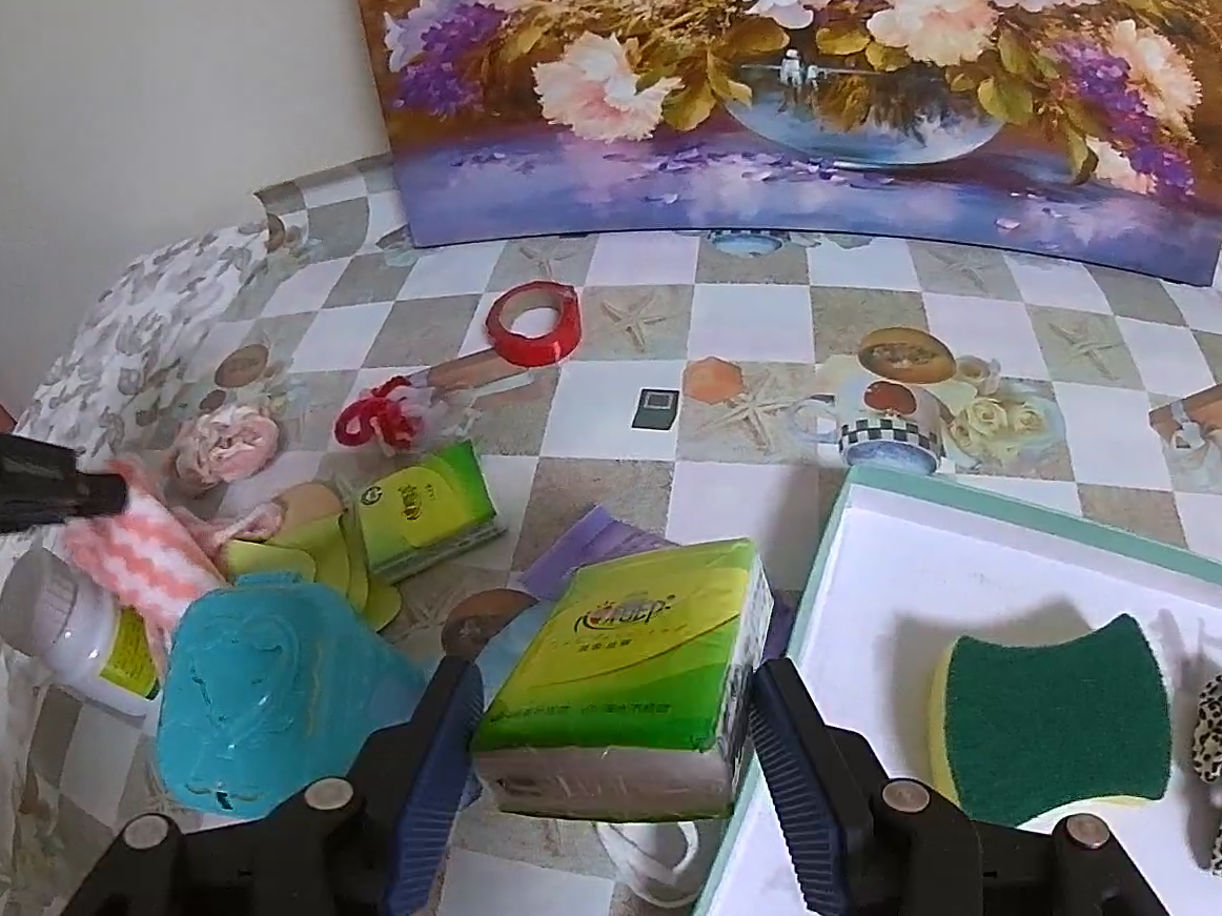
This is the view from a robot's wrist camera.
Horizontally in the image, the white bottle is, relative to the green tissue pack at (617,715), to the left.
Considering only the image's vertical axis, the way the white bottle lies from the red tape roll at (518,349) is down.
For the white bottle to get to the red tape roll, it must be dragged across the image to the right.
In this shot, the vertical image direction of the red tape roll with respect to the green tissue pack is up.
